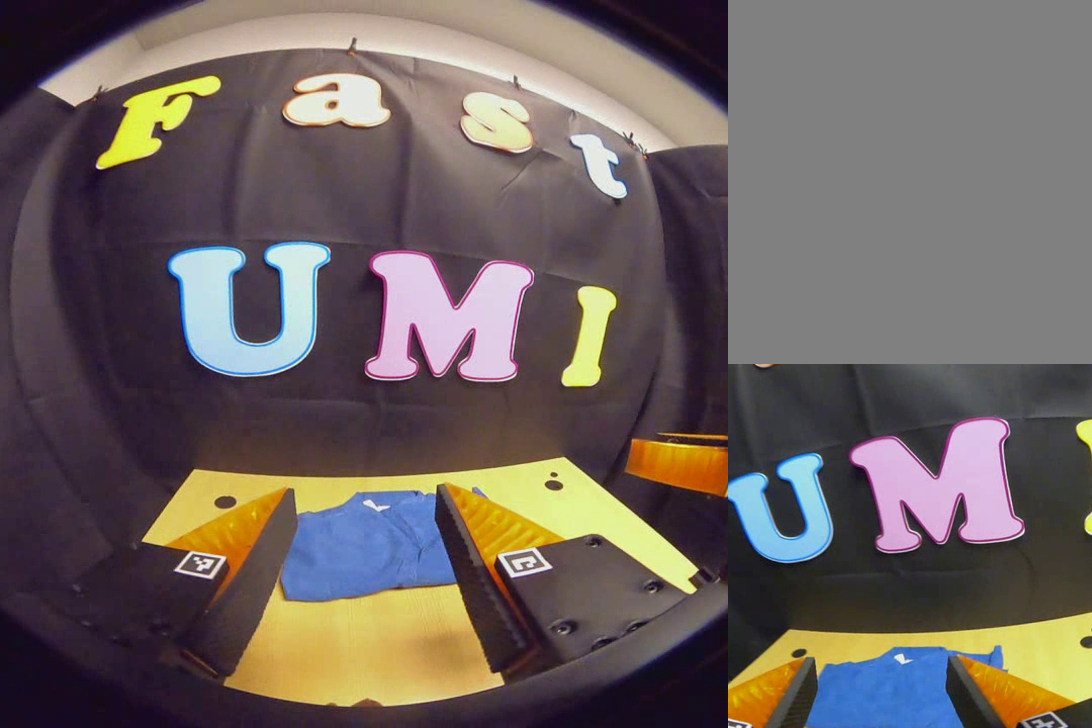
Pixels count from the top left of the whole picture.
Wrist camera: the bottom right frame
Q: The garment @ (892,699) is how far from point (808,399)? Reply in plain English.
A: Estimated: 843 mm.
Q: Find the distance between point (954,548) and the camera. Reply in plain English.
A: It's roughly 661 mm from the lens.
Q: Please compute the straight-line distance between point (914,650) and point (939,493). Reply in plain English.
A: 476 mm
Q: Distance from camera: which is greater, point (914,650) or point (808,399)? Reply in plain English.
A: Point (914,650) is deeper.
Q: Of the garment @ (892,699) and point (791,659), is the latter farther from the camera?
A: yes
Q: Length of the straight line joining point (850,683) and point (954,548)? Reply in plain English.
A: Looks like 466 mm.
